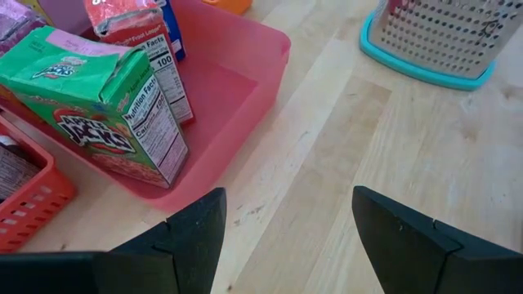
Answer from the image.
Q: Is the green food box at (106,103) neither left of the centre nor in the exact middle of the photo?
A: no
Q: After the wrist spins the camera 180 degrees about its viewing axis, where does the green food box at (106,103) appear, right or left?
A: right
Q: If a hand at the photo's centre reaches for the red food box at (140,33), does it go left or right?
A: left
